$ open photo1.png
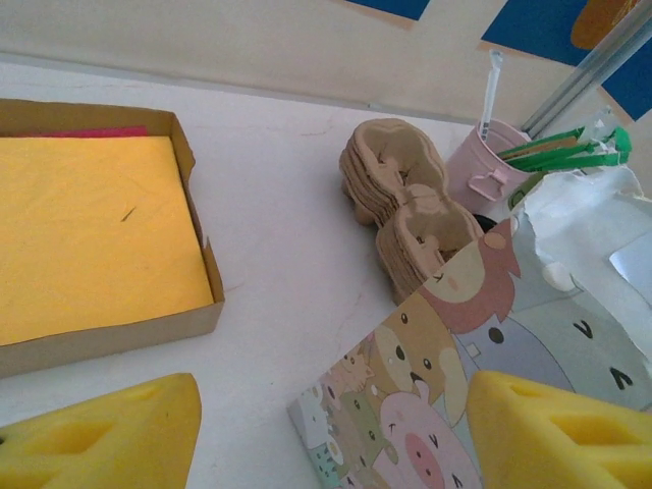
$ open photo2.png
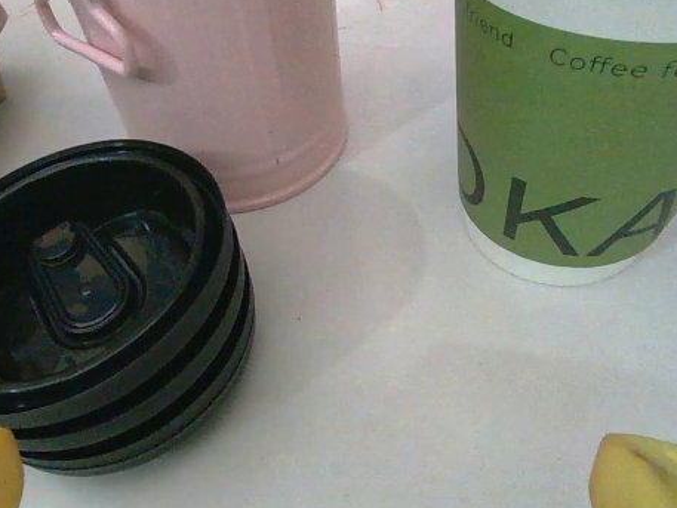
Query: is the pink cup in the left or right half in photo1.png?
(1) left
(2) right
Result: (2)
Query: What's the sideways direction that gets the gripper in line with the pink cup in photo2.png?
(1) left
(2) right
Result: (1)
